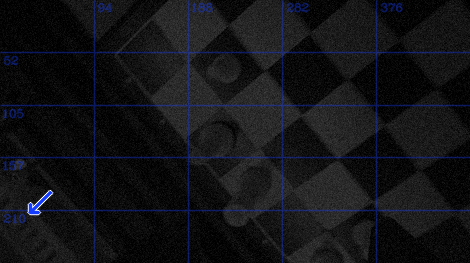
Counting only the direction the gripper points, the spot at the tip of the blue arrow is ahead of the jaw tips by 13 cm.
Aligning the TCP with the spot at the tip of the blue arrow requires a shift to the left.
